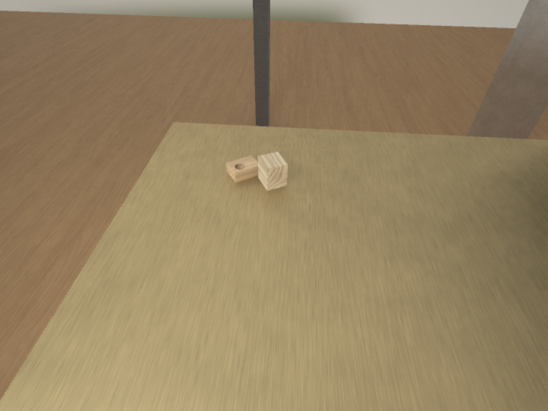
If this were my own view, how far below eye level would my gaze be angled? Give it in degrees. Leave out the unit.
42
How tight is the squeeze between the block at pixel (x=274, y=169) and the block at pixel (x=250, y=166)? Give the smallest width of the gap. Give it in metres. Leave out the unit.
0.008
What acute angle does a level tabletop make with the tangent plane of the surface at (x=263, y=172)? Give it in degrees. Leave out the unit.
90
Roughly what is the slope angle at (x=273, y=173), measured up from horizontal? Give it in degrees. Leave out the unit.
90
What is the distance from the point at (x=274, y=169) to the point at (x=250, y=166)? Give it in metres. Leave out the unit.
0.074
